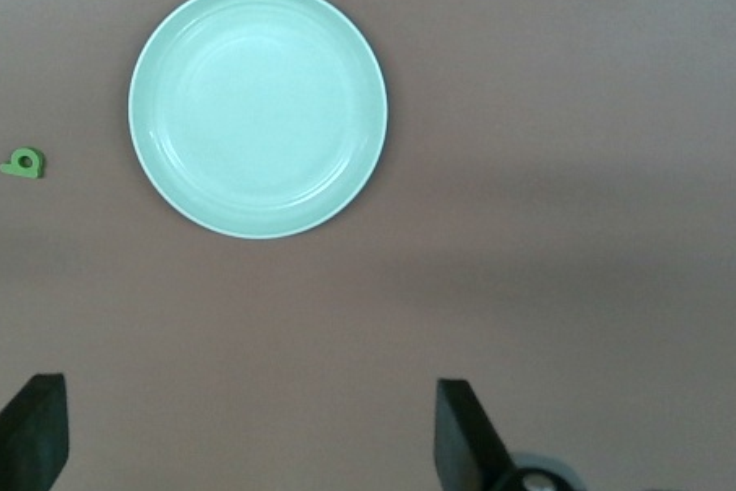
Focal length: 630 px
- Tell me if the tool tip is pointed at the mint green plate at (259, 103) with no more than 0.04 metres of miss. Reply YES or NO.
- NO
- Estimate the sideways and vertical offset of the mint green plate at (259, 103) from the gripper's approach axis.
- left 0.017 metres, up 0.068 metres
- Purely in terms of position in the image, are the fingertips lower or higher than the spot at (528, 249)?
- lower
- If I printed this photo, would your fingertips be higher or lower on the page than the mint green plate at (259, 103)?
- lower
